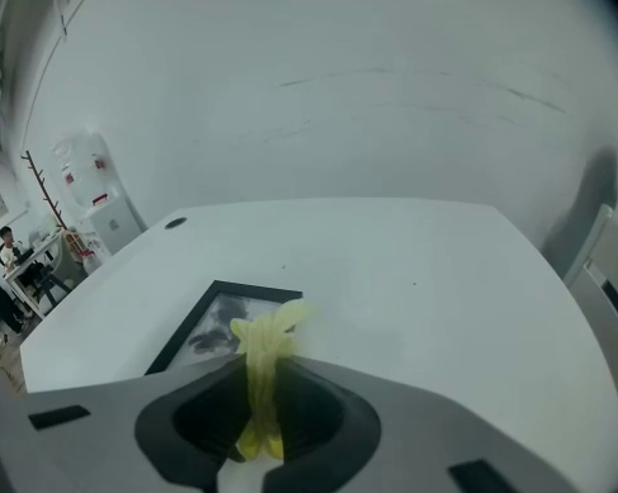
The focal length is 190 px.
viewer distance to point (345,327): 7.0 inches
camera range to point (104,374): 4.5 inches
sensor-to-point (317,318) distance: 7.4 inches
estimated depth of point (179,118): 23.0 inches
measured depth of point (227,297): 8.0 inches
